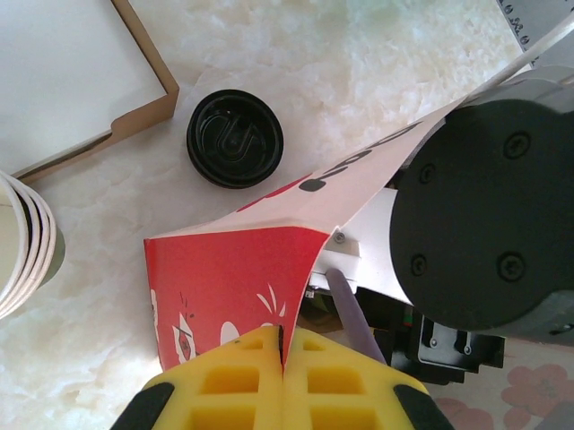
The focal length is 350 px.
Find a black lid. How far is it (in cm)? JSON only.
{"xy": [234, 130], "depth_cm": 33.8}
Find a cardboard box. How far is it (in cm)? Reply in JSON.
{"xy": [152, 105], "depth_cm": 28.3}
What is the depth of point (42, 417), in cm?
27.4
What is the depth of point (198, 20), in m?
0.359
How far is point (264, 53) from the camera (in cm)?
38.2
